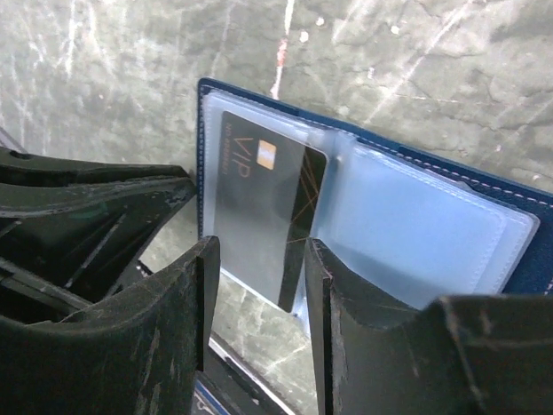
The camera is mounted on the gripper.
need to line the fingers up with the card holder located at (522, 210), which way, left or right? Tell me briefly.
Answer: The card holder located at (522, 210)? right.
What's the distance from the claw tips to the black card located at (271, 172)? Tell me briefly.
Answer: 3.3 centimetres away.
